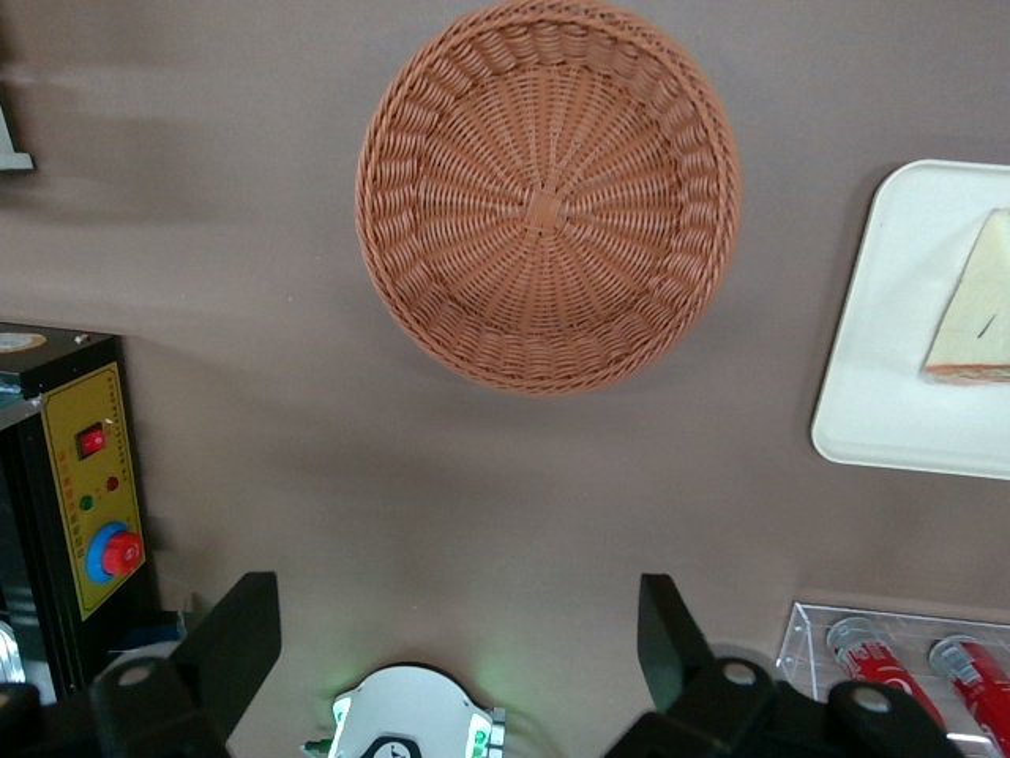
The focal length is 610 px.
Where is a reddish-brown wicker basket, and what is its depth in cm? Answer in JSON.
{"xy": [548, 172], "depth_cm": 49.3}
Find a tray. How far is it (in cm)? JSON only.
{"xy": [889, 417], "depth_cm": 55.6}
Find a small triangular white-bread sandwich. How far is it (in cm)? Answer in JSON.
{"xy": [969, 354], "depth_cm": 53.1}
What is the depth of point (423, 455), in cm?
61.0
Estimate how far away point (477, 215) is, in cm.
51.4
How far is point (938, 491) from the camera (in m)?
0.580
